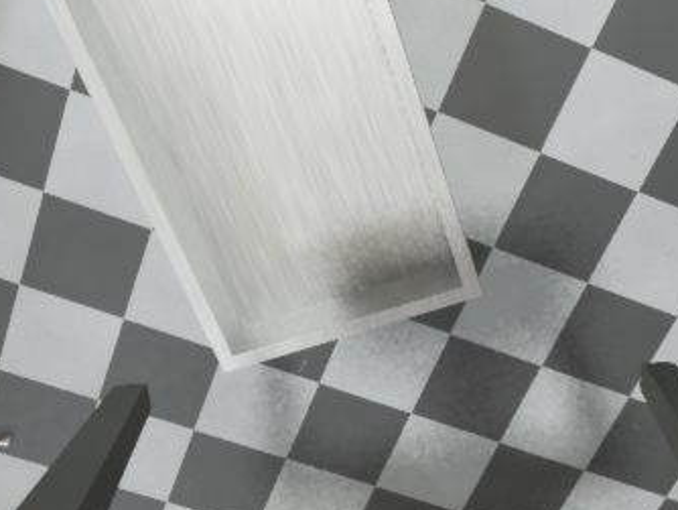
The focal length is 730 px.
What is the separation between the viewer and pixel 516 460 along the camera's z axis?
0.856 feet

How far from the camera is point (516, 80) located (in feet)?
0.669

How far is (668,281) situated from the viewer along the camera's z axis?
0.228 metres

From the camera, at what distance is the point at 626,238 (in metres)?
0.223

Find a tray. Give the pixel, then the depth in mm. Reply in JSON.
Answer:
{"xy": [256, 88], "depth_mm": 207}

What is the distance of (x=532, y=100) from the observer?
0.676 ft

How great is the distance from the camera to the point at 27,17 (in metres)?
0.205

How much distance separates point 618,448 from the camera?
25.6 cm
